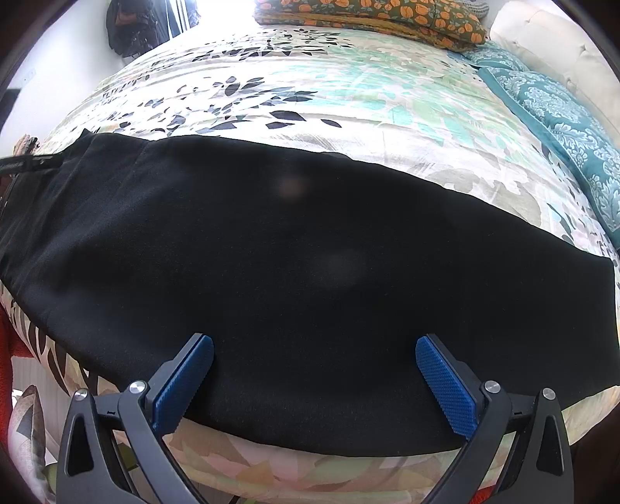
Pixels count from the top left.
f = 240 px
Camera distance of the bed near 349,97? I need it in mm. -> about 235 mm
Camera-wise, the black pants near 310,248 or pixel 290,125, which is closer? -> the black pants near 310,248
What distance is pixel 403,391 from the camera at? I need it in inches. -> about 3.7 in
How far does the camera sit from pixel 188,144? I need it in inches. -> about 5.9 in
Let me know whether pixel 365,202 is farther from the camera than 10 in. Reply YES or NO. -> NO
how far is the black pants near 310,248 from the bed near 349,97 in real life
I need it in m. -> about 0.230 m
